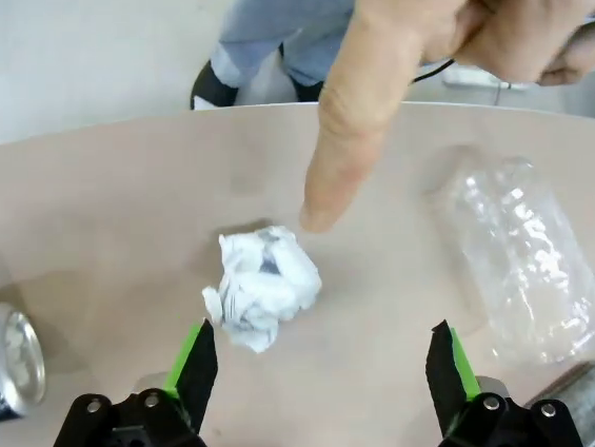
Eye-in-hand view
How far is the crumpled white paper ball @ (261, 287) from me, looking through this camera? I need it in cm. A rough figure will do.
About 15 cm.
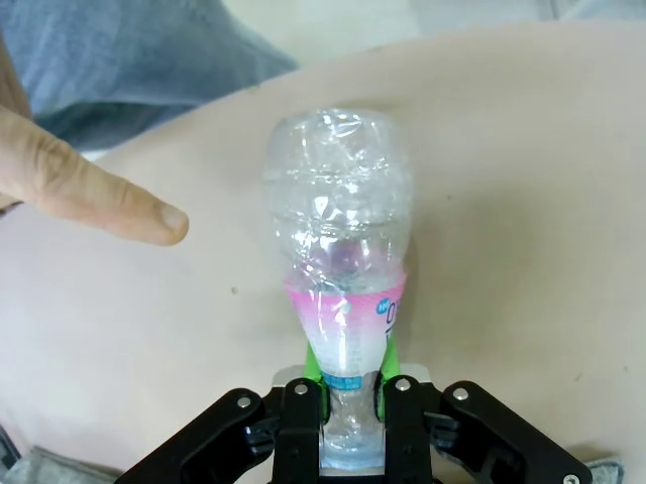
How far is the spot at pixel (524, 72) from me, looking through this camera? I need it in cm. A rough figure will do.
About 13 cm.
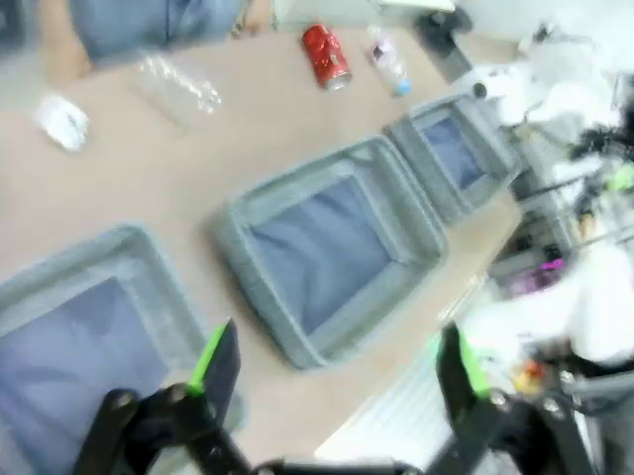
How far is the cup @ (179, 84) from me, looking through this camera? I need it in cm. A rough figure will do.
About 45 cm.
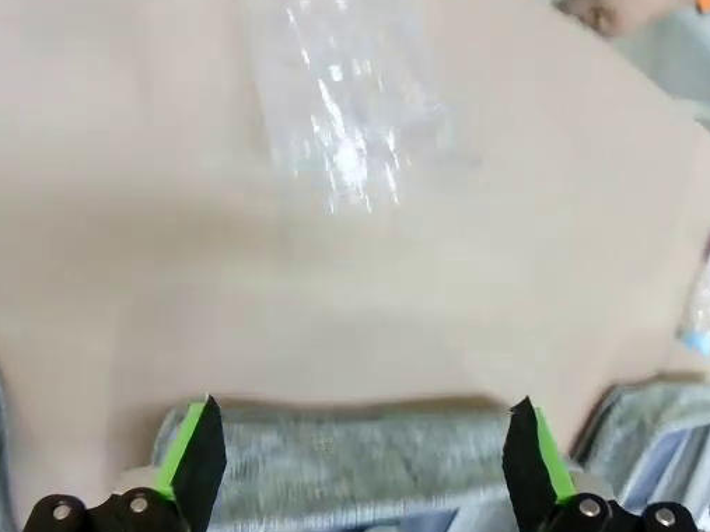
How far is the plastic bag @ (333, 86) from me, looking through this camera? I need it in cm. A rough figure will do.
About 24 cm.
